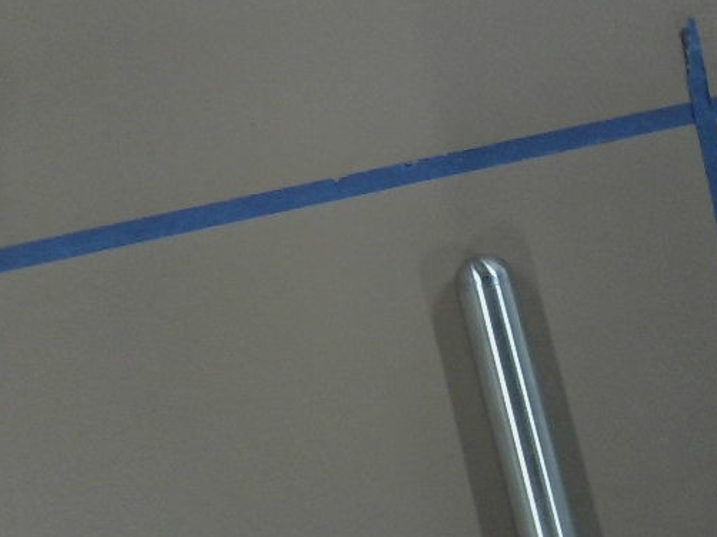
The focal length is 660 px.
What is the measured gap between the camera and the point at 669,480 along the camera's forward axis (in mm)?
290

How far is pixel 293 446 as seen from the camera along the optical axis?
277 mm

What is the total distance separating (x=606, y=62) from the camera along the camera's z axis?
0.291m

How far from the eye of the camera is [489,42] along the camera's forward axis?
28.7cm

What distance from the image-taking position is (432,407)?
282 mm

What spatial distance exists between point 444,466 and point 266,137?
0.519 ft

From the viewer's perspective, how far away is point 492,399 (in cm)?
27.6

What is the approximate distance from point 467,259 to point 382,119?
70 millimetres

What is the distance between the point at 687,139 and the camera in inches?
11.54

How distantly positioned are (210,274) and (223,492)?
9.0cm

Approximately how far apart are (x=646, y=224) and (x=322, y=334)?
15.0 centimetres

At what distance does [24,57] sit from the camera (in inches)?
10.66

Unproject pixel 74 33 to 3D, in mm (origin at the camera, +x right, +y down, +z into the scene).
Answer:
(-116, -96, 273)

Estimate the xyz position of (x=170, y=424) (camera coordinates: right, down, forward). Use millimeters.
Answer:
(-77, 64, 273)

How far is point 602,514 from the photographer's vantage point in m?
0.288

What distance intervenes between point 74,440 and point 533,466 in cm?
18.7

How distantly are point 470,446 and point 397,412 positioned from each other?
0.114 feet

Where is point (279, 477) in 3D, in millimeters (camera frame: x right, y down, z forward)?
(-33, 87, 277)
